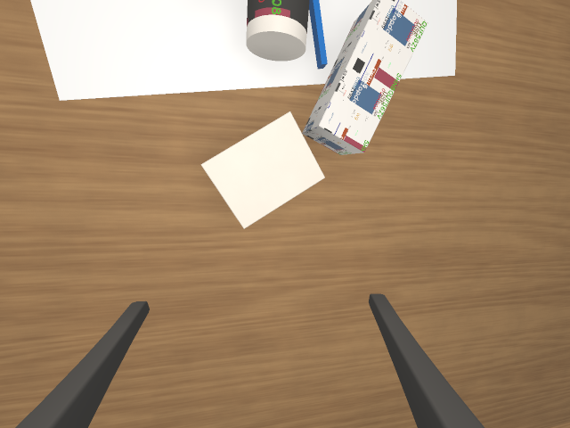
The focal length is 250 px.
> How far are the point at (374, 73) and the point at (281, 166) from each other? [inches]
Approximately 6in
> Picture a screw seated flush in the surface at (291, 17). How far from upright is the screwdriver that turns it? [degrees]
Approximately 16°
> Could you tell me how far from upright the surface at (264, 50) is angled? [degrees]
Approximately 0°
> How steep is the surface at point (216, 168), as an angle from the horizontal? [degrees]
Approximately 0°
